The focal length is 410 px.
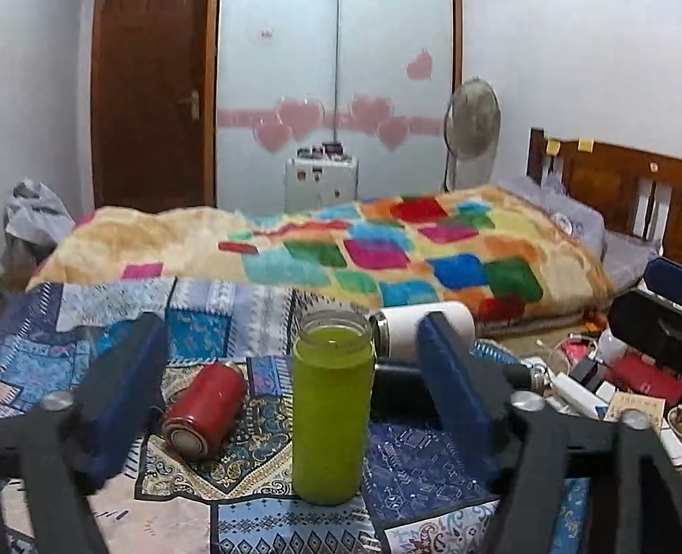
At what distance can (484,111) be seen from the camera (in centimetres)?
192.3

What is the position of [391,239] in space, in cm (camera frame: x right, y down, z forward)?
(14.3, -10.3, 114.4)

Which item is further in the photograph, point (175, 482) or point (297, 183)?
point (297, 183)

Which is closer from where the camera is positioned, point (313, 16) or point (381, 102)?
point (313, 16)

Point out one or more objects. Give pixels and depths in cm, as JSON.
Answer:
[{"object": "colourful quilt", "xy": [360, 261], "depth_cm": 101.2}, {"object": "red cup", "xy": [206, 408], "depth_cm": 38.3}, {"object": "patchwork cloth", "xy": [280, 528], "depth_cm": 30.1}, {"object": "green cup", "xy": [332, 408], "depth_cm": 29.7}, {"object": "white cup", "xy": [401, 331], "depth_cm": 52.8}]

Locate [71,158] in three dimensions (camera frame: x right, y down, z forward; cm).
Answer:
(-184.1, -76.3, 229.1)

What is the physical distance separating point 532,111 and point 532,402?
6.865ft

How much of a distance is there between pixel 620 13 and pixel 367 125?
1585mm

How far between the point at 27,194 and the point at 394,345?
6.057 feet

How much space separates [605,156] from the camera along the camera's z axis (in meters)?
1.342

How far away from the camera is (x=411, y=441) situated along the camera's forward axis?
428 mm

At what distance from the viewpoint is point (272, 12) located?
1939 mm

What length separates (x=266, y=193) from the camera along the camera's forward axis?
2.341 meters

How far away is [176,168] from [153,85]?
2.069 feet

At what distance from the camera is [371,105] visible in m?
2.284

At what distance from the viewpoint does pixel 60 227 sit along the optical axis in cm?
158.9

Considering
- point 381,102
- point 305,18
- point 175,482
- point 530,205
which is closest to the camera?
point 175,482

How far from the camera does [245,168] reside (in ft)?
7.414
